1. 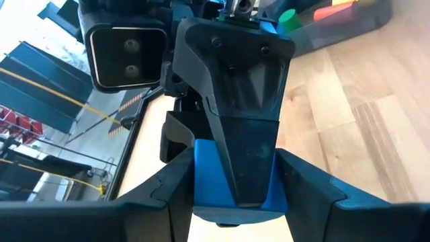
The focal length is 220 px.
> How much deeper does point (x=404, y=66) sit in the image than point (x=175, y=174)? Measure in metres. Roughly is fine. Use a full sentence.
The depth of point (x=404, y=66) exceeds that of point (x=175, y=174) by 0.19 m.
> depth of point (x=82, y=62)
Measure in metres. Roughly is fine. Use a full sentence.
Seen from the camera, point (x=82, y=62) lies at a depth of 4.34 m.
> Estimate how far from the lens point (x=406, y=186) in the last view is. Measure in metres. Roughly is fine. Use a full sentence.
From where the picture was taken, point (x=406, y=186) in the last view is about 0.21 m away.
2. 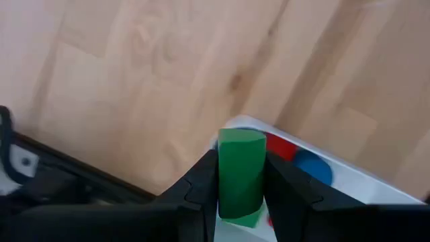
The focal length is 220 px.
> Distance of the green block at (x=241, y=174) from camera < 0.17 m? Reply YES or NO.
YES
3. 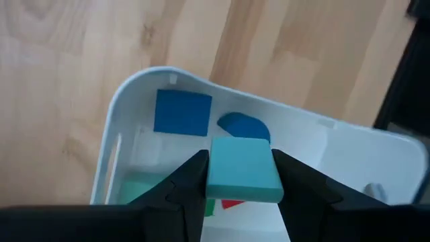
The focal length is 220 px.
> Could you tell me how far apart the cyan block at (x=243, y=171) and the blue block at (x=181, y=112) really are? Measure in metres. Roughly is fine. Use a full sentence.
The Euclidean distance from the cyan block at (x=243, y=171) to the blue block at (x=181, y=112) measures 0.08 m.
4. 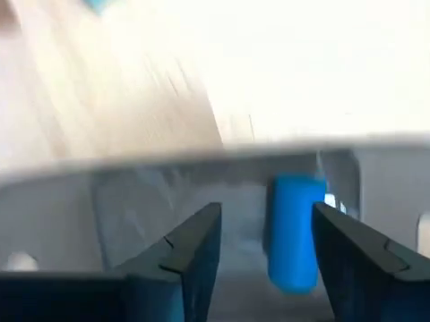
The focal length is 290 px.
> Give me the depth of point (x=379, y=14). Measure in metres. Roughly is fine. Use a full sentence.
Judging by eye, point (x=379, y=14) is 0.17 m from the camera.
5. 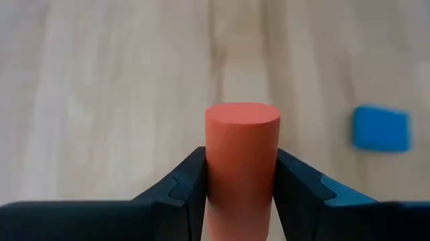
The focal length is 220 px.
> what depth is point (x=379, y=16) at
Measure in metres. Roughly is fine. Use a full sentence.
In camera coordinates, point (x=379, y=16) has a depth of 0.21 m.
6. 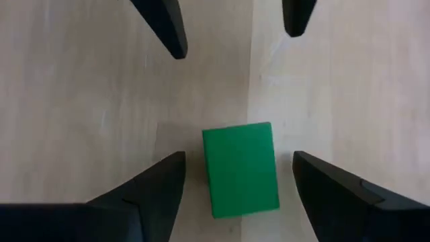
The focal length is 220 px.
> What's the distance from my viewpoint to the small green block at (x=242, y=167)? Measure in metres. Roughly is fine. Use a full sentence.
Measured from the camera, the small green block at (x=242, y=167) is 0.09 m away.
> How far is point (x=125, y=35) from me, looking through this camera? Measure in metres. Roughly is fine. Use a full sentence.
The depth of point (x=125, y=35) is 0.12 m.
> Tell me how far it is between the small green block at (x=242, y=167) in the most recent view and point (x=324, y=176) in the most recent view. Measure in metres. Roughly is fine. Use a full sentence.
The vector from the small green block at (x=242, y=167) in the most recent view to point (x=324, y=176) in the most recent view has a length of 0.03 m.
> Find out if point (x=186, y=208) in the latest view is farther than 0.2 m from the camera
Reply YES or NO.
NO
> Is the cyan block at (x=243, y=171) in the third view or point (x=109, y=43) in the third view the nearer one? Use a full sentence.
Of the cyan block at (x=243, y=171) in the third view and point (x=109, y=43) in the third view, nearest the camera position is the cyan block at (x=243, y=171) in the third view.
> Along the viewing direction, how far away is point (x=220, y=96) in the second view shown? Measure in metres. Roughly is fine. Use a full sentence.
Along the camera's viewing axis, point (x=220, y=96) in the second view shown is 0.22 m out.
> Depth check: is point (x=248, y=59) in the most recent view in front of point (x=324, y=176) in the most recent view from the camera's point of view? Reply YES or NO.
NO
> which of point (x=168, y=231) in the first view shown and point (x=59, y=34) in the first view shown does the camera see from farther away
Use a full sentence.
Between point (x=168, y=231) in the first view shown and point (x=59, y=34) in the first view shown, the greater distance from the camera belongs to point (x=59, y=34) in the first view shown.
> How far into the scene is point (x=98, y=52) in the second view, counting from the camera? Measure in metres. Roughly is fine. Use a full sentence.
The camera is separated from point (x=98, y=52) in the second view by 0.22 m.
